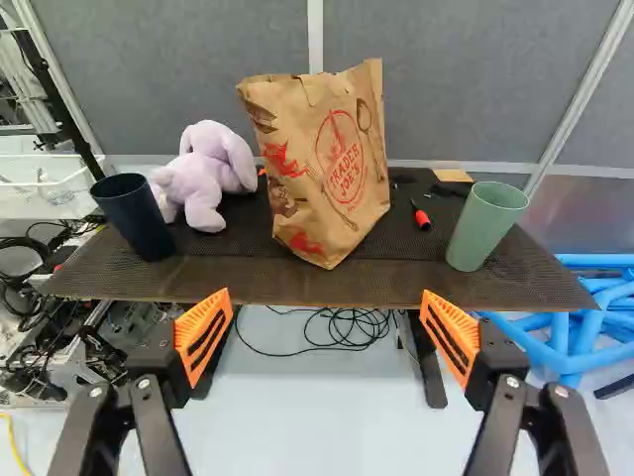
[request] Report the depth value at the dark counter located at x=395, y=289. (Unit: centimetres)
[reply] 46.8
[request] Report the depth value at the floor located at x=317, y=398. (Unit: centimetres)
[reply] 88.4
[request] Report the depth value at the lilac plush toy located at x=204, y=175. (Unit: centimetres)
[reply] 57.1
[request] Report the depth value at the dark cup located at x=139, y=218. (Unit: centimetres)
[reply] 44.7
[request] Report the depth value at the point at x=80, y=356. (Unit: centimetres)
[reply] 63.8
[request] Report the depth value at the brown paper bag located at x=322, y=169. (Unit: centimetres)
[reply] 44.5
